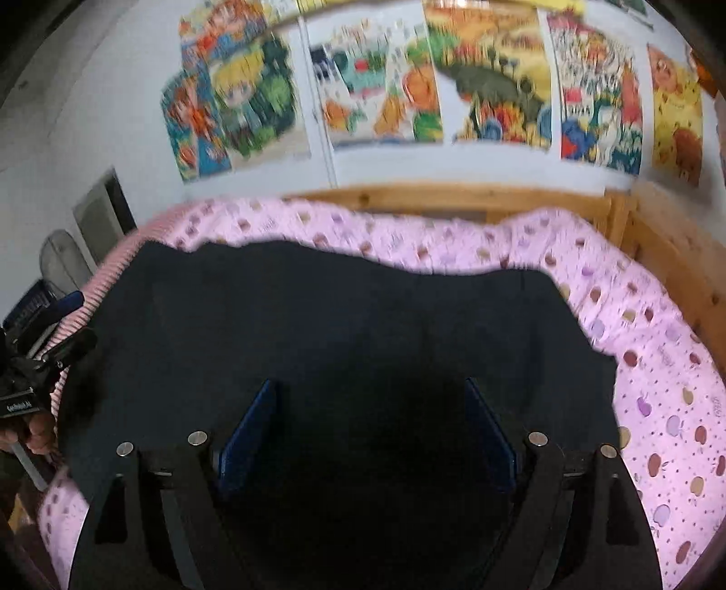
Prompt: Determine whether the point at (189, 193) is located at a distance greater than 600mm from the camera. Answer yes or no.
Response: yes

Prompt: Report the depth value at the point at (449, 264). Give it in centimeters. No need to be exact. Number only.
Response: 34

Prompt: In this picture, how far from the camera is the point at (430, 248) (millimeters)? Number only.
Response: 364

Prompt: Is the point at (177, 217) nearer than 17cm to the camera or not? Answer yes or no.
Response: no

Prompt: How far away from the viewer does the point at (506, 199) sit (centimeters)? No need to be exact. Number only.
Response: 51

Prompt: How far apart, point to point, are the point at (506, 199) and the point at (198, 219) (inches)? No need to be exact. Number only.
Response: 23

